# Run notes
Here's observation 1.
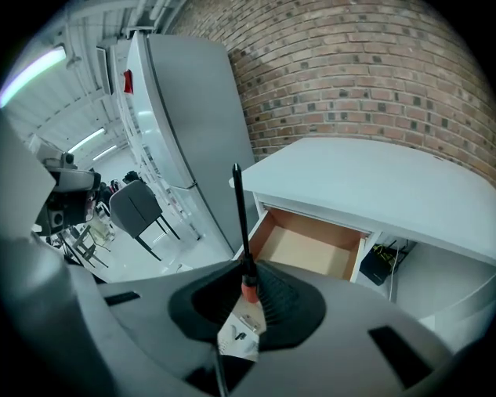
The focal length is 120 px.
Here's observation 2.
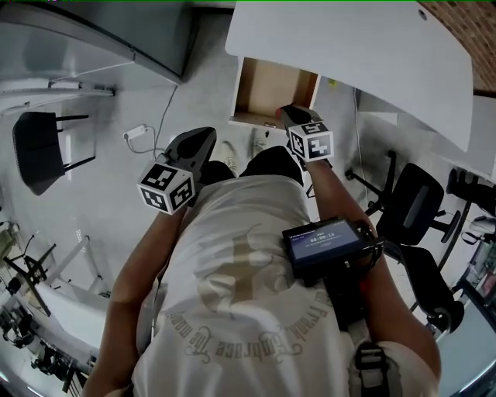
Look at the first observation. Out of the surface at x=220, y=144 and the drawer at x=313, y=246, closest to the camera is the drawer at x=313, y=246.
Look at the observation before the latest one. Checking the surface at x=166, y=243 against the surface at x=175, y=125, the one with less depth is the surface at x=175, y=125.
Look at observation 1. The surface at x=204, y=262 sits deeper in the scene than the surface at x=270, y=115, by 0.416 metres.
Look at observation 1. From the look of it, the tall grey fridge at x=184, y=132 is 0.431 metres from the camera.
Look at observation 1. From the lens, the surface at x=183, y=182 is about 0.484 metres away.
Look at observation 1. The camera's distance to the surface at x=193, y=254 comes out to 1.111 metres.
